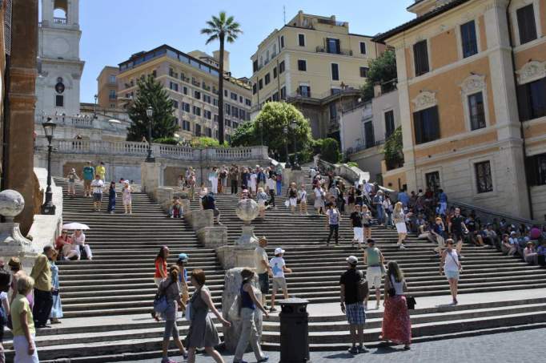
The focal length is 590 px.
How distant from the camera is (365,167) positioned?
165 ft

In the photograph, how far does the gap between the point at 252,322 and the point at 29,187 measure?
11.1 meters

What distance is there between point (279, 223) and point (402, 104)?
1388 centimetres

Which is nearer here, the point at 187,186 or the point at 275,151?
the point at 187,186

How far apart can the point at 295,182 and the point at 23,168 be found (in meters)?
17.3

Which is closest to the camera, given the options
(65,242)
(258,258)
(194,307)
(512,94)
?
(194,307)

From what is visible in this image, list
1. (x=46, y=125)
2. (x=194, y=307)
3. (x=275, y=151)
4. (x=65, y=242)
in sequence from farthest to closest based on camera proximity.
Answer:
(x=275, y=151) > (x=46, y=125) > (x=65, y=242) > (x=194, y=307)

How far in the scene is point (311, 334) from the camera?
38.5 feet

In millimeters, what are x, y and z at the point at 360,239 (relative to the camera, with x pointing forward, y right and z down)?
(20844, 3073, 2021)

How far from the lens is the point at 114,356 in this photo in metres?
10.6

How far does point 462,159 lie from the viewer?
2997 cm

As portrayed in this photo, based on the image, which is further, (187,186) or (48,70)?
(48,70)

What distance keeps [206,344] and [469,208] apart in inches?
880

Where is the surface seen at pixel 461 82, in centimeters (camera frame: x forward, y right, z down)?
(3030, 961, -506)

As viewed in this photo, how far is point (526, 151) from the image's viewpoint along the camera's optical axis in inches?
1096

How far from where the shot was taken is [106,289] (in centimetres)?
1526

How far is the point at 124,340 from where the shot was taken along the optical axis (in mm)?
11125

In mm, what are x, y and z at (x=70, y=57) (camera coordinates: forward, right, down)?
(64562, -22037, -13474)

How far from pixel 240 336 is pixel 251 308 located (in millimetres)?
563

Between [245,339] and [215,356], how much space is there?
3.04ft

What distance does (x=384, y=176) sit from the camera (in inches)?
1439

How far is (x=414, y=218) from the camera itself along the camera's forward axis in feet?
83.3

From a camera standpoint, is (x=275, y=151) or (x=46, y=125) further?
(x=275, y=151)
